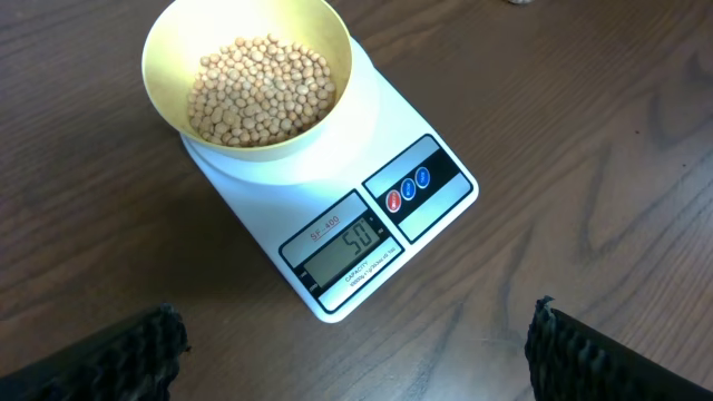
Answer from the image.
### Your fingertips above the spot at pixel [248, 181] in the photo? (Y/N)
N

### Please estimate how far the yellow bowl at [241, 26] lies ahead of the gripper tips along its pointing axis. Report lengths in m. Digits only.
0.209

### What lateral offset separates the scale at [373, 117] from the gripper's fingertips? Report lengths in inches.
0.4 to the right

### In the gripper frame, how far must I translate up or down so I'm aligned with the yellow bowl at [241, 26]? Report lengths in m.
0.071 up

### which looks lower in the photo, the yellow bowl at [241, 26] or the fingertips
the fingertips

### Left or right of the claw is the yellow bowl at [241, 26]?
left

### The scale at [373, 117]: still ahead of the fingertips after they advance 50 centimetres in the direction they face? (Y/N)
N

